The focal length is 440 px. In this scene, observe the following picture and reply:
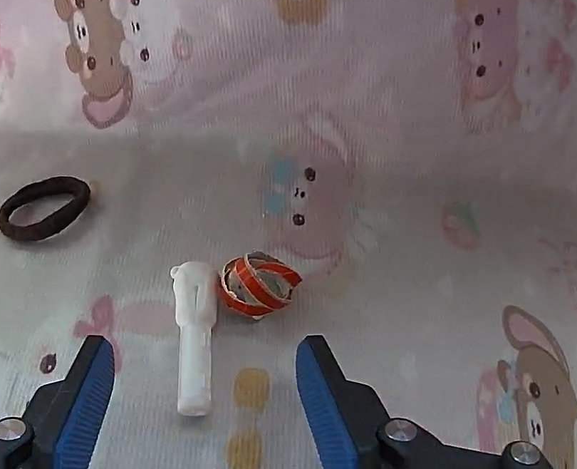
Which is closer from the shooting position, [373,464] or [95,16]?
[373,464]

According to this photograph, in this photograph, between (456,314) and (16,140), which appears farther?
(16,140)

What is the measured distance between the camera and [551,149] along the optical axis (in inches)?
6.98

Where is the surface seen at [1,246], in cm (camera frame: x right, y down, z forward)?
(-11.9, 0.5, 15.4)

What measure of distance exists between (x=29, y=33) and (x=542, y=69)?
23.3cm

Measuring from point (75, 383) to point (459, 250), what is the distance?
0.157 m

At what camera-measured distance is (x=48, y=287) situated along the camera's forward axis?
14.6 centimetres

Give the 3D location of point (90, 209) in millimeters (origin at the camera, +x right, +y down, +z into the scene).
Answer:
(-84, -11, 173)

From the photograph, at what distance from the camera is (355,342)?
0.148 m

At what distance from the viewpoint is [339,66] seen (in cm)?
16.6

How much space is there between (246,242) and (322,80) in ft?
0.238

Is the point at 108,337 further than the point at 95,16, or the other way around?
the point at 95,16

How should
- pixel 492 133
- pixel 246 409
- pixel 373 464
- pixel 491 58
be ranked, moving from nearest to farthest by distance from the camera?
1. pixel 373 464
2. pixel 246 409
3. pixel 491 58
4. pixel 492 133

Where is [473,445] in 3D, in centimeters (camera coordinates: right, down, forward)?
(6.5, 6.9, 12.7)

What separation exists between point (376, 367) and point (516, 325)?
6.7 centimetres

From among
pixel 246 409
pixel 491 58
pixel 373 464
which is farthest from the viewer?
pixel 491 58

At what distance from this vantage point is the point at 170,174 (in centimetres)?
19.1

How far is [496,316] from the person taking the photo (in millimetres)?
161

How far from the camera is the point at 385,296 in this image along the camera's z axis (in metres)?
0.163

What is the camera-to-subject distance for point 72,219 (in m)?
0.165

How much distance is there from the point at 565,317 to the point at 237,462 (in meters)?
0.149

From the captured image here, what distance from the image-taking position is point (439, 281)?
0.170 meters

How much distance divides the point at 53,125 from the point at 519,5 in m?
0.223
